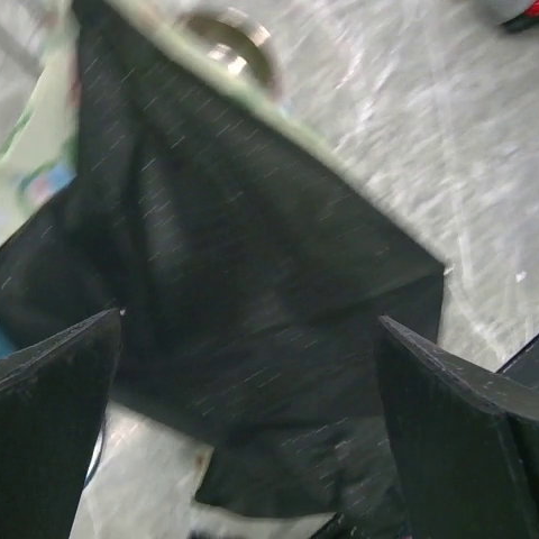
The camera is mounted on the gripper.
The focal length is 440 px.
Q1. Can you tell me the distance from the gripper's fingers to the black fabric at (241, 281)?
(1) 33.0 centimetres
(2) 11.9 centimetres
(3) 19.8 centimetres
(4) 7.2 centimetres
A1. 2

